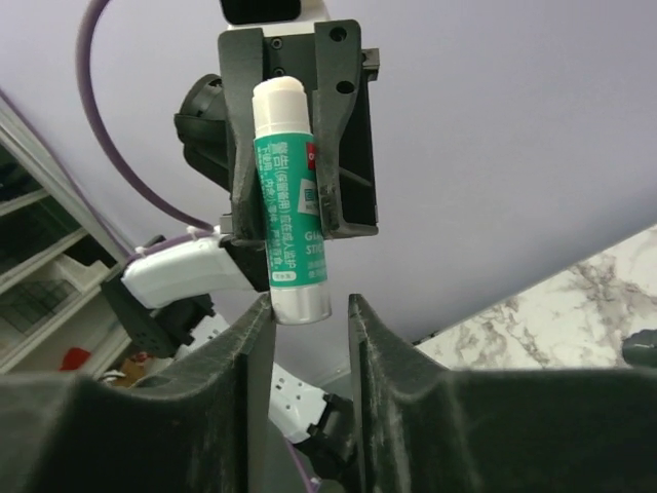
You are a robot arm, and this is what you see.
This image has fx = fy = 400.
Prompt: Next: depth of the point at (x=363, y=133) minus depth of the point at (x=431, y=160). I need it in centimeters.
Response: Approx. -46.8 cm

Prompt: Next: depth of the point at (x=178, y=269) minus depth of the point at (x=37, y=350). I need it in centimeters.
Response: Approx. -173.0 cm

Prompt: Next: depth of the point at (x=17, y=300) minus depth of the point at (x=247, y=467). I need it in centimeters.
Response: Approx. 207.9 cm

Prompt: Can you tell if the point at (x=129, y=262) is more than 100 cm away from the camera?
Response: No

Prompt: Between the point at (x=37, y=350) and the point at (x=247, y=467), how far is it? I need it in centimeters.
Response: Approx. 262.1 cm

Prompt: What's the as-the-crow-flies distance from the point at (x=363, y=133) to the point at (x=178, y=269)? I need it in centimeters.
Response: Approx. 27.8 cm

